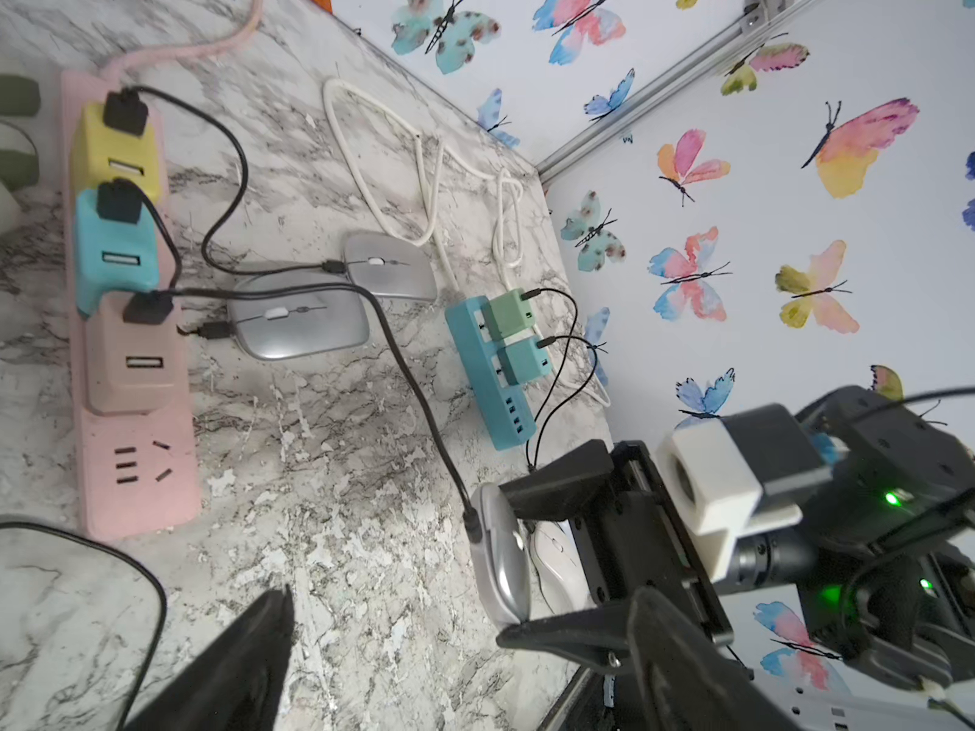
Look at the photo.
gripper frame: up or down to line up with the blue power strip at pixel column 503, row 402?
down

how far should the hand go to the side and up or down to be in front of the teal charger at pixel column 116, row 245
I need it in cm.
left: 14.1 cm and up: 5.5 cm

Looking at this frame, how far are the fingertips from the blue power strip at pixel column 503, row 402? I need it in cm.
about 35.1 cm

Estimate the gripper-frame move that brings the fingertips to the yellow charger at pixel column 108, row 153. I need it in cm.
left: 15.0 cm, up: 8.7 cm and forward: 13.7 cm

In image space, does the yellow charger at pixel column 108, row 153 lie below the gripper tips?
no

